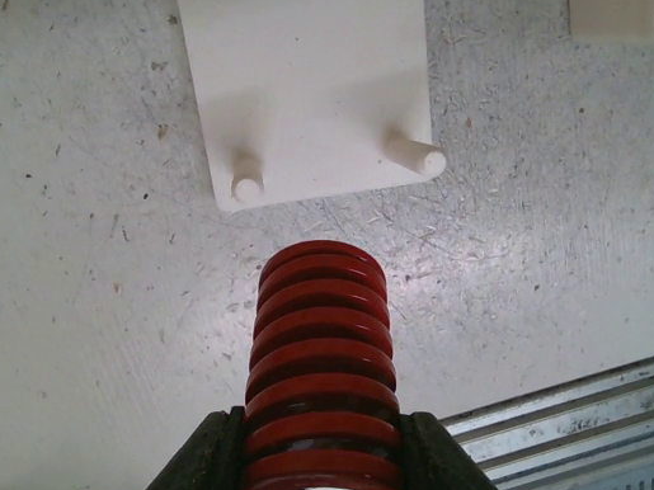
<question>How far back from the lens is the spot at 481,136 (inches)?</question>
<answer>11.3 inches</answer>
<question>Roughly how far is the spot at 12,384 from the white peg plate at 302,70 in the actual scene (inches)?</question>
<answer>9.8 inches</answer>
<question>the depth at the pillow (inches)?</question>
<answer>I don't see a pillow.</answer>
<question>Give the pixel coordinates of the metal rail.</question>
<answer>569,425</answer>
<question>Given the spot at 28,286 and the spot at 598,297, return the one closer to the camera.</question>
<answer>The spot at 28,286</answer>
